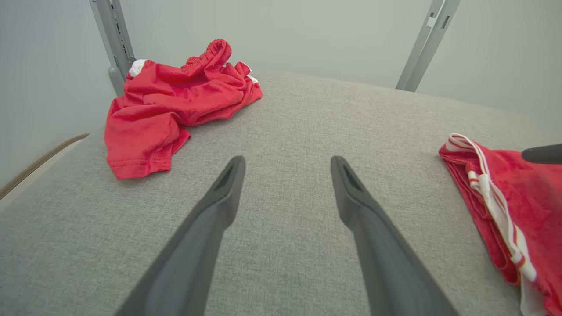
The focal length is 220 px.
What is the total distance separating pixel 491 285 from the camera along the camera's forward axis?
0.535ft

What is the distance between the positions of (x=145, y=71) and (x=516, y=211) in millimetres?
452

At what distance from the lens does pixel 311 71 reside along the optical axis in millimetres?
751

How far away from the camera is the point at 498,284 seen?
0.164m

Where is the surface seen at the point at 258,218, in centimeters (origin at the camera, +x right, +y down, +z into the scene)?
(-1.9, 6.0, 18.8)

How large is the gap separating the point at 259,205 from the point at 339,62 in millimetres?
669

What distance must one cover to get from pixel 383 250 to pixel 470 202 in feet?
0.738

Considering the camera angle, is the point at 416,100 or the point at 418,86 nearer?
the point at 416,100

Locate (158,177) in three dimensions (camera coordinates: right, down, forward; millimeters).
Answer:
(-121, 27, 211)

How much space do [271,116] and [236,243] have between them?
0.595 ft

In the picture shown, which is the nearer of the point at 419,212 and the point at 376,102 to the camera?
the point at 419,212

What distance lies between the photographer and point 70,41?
0.511 meters

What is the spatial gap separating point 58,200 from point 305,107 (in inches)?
11.99

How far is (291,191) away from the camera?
0.210 meters

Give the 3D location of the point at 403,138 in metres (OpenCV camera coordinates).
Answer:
(0.167, -0.016, 0.287)

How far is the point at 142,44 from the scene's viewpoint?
75.6 centimetres

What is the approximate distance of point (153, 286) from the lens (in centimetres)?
5.1

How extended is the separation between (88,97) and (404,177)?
31.02 inches

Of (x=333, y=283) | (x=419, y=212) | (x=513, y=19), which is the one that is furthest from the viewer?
(x=513, y=19)

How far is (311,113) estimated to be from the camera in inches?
12.44

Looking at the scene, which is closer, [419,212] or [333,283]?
[333,283]

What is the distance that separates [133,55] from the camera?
78.0 cm

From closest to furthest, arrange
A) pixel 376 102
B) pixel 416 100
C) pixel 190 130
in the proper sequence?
pixel 190 130 → pixel 376 102 → pixel 416 100
